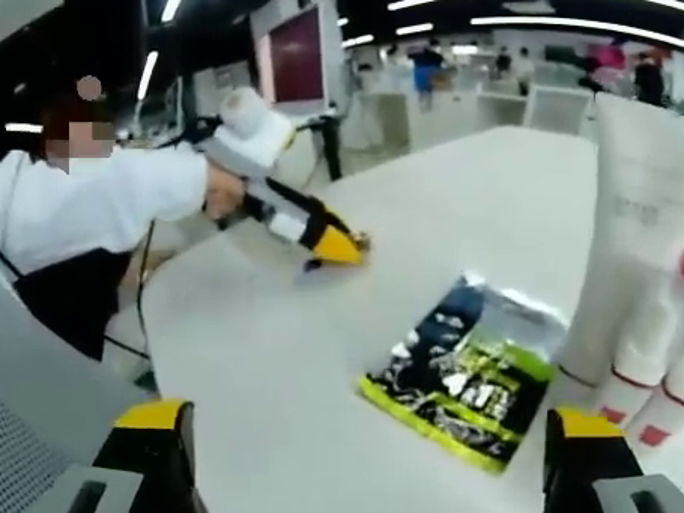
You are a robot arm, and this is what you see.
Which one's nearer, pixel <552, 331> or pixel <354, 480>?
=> Pixel <354, 480>.
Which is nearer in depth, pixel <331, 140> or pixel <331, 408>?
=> Pixel <331, 408>.
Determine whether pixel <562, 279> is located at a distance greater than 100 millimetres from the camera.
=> Yes.
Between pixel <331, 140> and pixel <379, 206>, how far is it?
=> Approximately 402 millimetres.
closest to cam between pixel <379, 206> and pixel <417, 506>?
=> Pixel <417, 506>.
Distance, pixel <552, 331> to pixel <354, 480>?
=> Approximately 187 millimetres.
